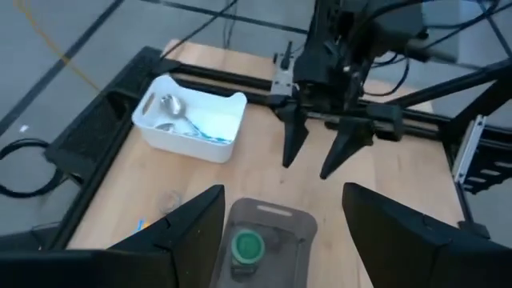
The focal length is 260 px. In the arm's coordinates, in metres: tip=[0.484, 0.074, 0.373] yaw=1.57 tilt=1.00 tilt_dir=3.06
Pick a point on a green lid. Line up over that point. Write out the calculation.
Green lid: pixel (248, 244)
Spot straight below the gripper: below the picture
Error right in the picture ≈ 0.007 m
Error up in the picture ≈ 0.052 m
Picture right, in the arm's axes = (cos(yaw), sin(yaw)) = (cos(1.57), sin(1.57)) = (0.001, 1.000)
Picture up, in the arm's axes = (-sin(yaw), cos(yaw)) = (-1.000, 0.001)
Move = error right × picture right + error up × picture up = 0.007 × (0.001, 1.000) + 0.052 × (-1.000, 0.001) = (-0.052, 0.007) m
New position = tip + move = (0.484, 0.074) + (-0.052, 0.007) = (0.432, 0.081) m
Distance to move = √((-0.052)² + 0.007²) = 0.052 m
Already lined up (within 0.02 m)? 0.052 ≥ 0.02, so no
